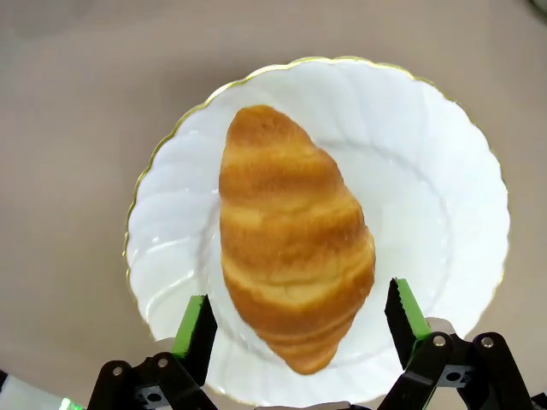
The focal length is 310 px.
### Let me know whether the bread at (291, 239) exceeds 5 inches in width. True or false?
False

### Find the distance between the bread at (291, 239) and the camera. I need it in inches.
Approximately 4.4 inches.

